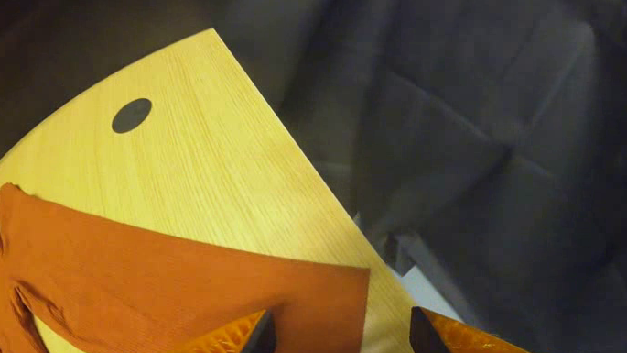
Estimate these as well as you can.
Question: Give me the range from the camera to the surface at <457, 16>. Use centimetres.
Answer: 34.9 cm

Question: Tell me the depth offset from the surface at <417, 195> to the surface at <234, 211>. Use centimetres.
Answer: -43.2 cm

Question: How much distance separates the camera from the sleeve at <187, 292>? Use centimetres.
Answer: 16.3 cm

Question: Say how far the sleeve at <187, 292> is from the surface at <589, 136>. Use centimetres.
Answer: 52.9 cm

